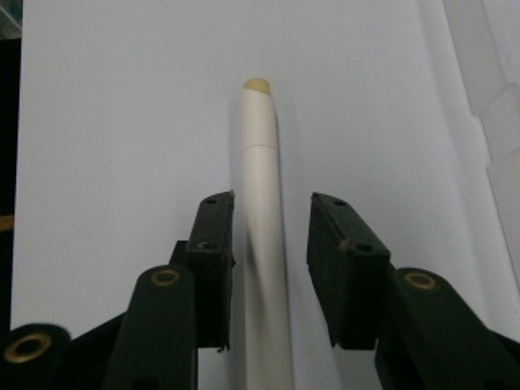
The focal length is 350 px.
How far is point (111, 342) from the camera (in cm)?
6.4
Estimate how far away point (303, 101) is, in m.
0.139
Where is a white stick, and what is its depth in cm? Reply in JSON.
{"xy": [268, 359], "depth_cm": 10.0}
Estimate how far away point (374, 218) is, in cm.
12.4
